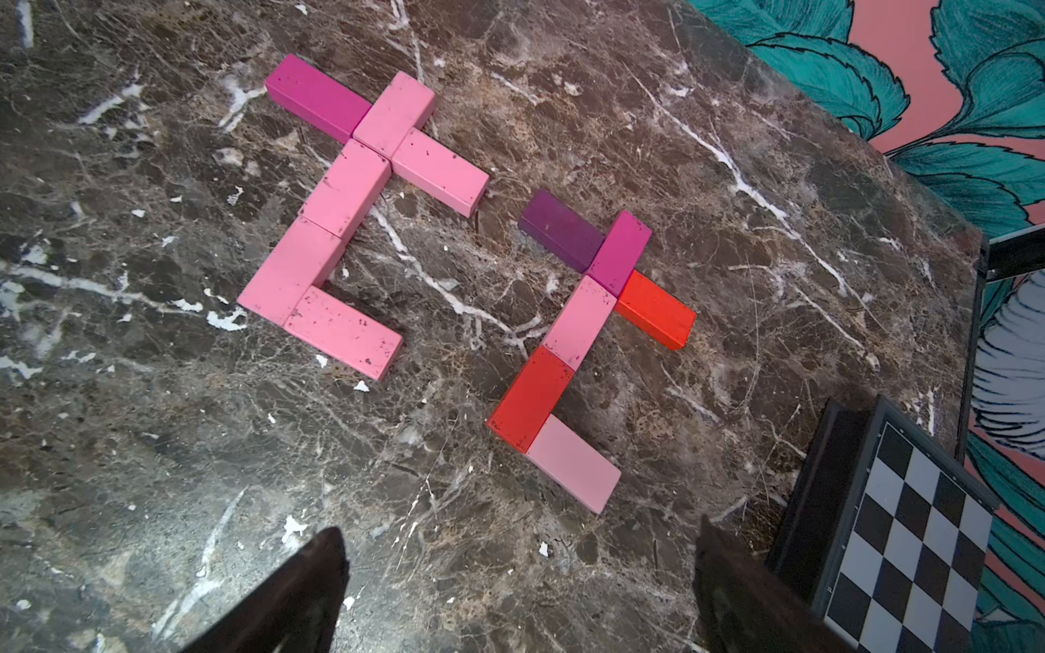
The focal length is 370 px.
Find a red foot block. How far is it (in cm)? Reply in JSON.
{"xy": [517, 420], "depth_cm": 23.3}
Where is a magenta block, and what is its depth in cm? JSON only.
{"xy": [302, 89], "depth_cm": 24.1}
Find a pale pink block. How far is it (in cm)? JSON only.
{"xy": [564, 456], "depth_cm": 23.6}
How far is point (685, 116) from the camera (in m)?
0.34
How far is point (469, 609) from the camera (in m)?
0.22
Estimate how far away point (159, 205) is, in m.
0.22
